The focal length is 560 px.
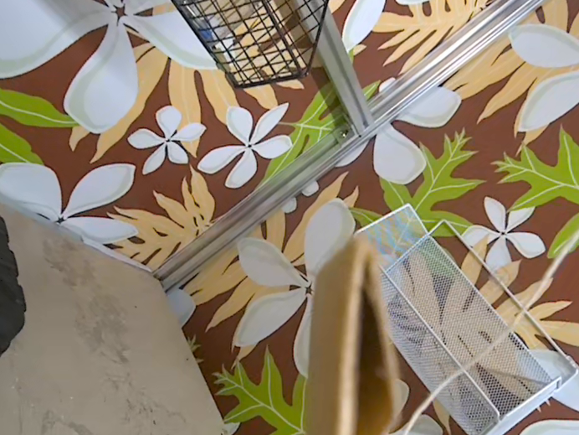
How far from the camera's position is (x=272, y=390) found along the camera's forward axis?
78.7 cm

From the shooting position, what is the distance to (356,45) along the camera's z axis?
75.4 cm

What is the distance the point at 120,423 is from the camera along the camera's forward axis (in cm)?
52.4

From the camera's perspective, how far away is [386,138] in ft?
2.827

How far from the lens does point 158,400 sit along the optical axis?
613mm

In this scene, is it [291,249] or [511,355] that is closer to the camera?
[511,355]

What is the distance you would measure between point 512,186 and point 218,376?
0.488 m

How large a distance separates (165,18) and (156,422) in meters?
0.386

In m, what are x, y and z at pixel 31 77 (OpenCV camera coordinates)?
(-0.243, -0.118, 0.569)

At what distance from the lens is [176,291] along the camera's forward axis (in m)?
0.902

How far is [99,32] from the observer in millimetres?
574

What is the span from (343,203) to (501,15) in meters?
0.332

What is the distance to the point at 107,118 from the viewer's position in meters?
0.646

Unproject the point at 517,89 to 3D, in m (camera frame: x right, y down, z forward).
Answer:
(0.321, -0.161, 0.807)

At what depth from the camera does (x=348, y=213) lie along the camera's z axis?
0.841 metres

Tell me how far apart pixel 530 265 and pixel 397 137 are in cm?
26.6

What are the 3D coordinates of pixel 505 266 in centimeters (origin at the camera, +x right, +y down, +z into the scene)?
(28.3, 6.3, 72.1)

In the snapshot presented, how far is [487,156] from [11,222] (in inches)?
23.45

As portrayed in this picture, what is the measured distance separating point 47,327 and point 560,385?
56.4cm
